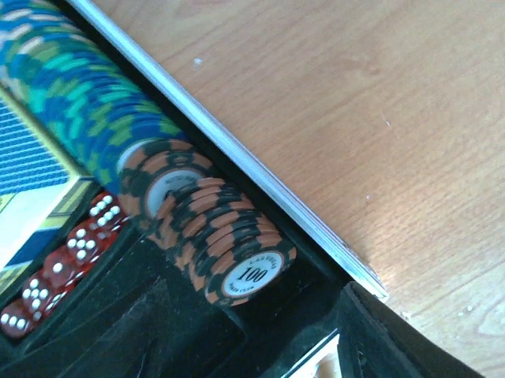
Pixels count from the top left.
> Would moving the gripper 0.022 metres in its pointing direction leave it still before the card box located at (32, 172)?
Yep.
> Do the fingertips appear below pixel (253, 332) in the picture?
Nope.
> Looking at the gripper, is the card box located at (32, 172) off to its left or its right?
Left.
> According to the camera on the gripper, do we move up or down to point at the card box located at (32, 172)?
Up.
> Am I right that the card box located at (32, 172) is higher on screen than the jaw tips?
Yep.
